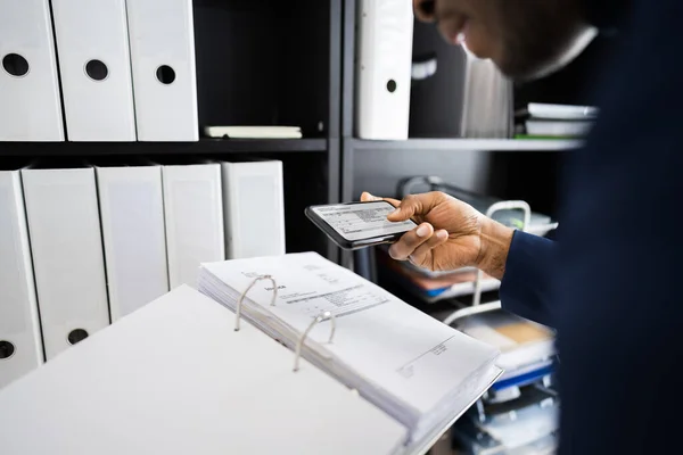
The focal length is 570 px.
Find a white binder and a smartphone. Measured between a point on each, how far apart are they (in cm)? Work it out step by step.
White binder: at (65, 255), depth ≈ 69.3 cm
Smartphone: at (359, 223), depth ≈ 64.3 cm
Offset in the image plane ≈ 35.8 cm
Depth offset = 69.3 - 64.3 = 5.0 cm
Straight-line distance = √(offset in the image plane² + depth offset²) = √(35.8² + 5.0²) = 36.1 cm
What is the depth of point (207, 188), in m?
0.746
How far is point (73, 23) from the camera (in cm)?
64.2
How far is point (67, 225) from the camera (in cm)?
68.7
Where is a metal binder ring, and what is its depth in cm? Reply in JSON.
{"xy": [309, 330], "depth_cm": 49.5}
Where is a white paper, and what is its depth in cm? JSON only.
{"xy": [364, 327], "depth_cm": 54.0}
